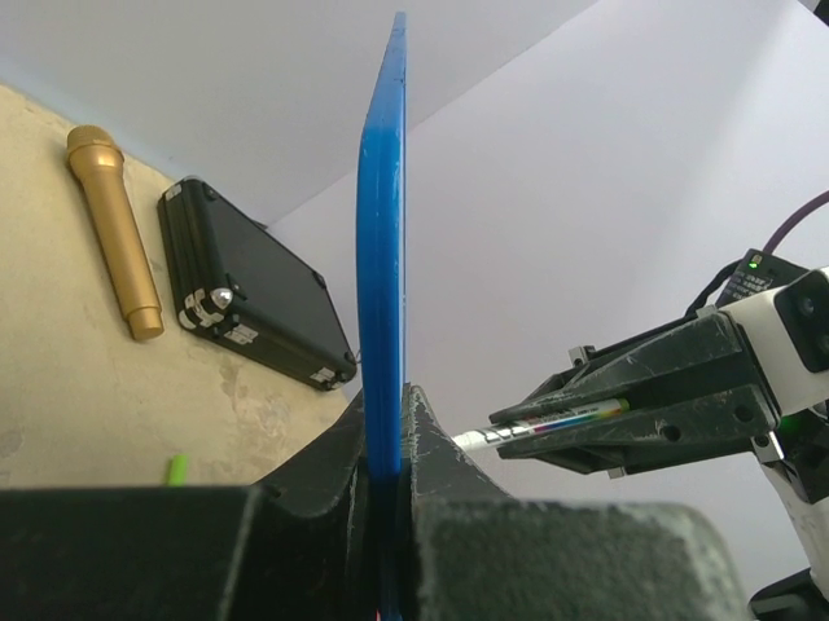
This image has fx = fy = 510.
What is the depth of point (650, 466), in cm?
28.1
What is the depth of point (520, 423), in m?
0.249
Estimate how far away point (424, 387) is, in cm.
83.9
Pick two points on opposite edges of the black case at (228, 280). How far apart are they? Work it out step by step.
True span: about 31.6 cm
Endpoints: (161, 228), (351, 378)
Span in the image = sqrt((351 - 161)^2 + (378 - 228)^2) = 242 px
